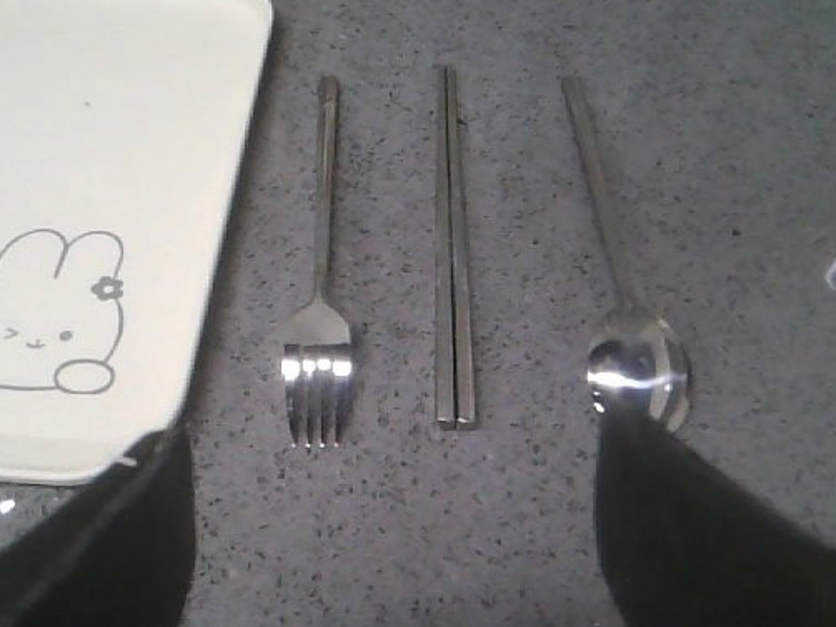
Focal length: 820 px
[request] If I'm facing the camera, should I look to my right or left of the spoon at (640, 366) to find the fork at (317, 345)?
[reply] Right.
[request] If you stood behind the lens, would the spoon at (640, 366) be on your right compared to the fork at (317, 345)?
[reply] Yes.
